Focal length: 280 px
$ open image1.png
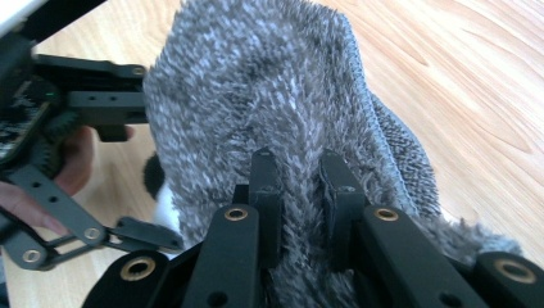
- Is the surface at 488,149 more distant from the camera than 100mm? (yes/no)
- Yes
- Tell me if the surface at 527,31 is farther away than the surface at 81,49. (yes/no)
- No
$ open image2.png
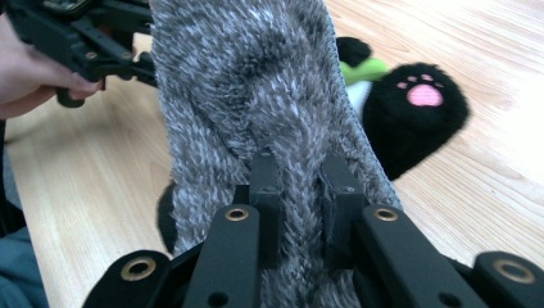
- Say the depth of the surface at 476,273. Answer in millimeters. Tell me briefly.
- Roughly 56mm from the viewpoint.
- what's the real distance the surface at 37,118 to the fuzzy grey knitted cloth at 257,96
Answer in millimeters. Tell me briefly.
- Roughly 372mm.
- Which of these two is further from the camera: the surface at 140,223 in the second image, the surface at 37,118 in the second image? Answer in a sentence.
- The farther one is the surface at 37,118 in the second image.
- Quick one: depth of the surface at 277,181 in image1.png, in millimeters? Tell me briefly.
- Looks like 82mm.
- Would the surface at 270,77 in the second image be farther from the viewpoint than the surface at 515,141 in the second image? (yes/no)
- No
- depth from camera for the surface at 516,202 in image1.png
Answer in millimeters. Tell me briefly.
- 190mm.
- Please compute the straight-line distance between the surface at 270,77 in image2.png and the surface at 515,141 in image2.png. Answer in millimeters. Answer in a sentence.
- My estimate is 246mm.
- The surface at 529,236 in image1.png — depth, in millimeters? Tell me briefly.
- Around 182mm.
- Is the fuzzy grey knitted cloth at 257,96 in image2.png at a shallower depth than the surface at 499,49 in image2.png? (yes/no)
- Yes
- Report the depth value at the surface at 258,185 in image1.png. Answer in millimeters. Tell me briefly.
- Roughly 79mm.
